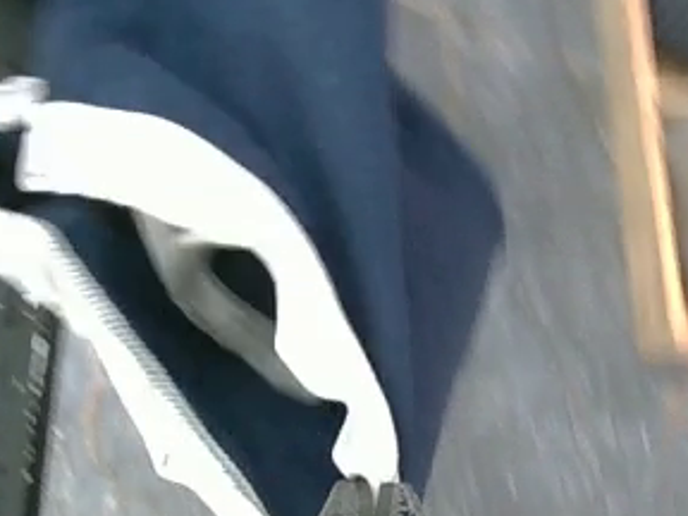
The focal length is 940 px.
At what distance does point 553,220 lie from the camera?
467 millimetres

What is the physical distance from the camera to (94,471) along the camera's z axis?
0.432m

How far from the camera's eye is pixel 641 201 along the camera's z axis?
43.8 centimetres

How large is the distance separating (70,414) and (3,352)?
0.141 ft

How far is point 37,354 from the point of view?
0.445 m

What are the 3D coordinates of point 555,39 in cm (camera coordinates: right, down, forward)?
(10.9, -11.1, 49.4)

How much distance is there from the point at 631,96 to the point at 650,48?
0.039m

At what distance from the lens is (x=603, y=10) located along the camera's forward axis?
487 mm

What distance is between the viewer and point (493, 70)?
0.489m

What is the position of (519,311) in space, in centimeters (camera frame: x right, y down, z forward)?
(8.6, 2.7, 45.3)

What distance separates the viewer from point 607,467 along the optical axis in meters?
0.432

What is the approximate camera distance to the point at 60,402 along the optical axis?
441mm

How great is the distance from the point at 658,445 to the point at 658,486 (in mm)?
19

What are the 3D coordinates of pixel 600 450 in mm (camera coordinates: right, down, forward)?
(123, 92, 434)

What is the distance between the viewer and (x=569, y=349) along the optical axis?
44.8 cm
